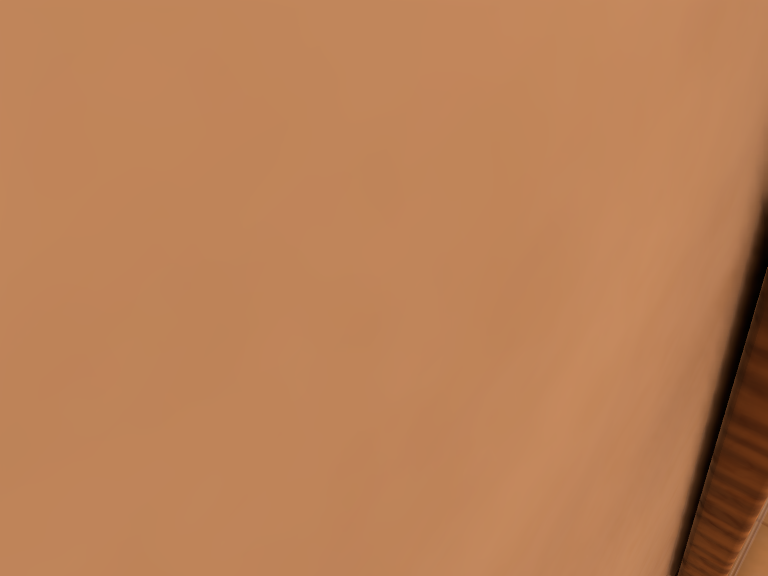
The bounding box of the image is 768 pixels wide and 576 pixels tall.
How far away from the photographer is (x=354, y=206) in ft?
0.35

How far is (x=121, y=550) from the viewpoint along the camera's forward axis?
9.5 cm

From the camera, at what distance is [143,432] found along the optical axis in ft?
0.29

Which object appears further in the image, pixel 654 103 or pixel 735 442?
pixel 735 442

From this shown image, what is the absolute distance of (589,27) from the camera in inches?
5.65

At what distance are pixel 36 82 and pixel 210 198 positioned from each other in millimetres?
25

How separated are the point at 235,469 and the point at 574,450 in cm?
20.1

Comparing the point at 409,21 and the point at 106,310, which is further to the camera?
the point at 409,21

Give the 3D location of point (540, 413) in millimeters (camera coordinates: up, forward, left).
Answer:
(-41, 221, -52)

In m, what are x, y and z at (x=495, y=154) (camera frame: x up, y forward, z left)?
(0.027, 0.133, -0.022)

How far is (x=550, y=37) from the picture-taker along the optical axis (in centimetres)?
13.2

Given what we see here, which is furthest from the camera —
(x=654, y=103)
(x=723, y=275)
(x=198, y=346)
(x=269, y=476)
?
(x=723, y=275)

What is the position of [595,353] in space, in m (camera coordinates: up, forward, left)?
(-0.024, 0.245, -0.077)

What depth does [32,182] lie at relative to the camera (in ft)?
0.22

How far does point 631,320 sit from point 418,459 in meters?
0.14

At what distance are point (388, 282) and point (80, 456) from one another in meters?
0.06

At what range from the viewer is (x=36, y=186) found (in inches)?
2.61

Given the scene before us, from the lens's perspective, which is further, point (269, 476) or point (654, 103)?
point (654, 103)

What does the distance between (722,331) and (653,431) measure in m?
0.12

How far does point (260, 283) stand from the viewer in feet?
0.31

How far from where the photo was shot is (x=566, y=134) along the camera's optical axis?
0.15 metres

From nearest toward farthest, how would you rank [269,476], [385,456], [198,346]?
[198,346], [269,476], [385,456]
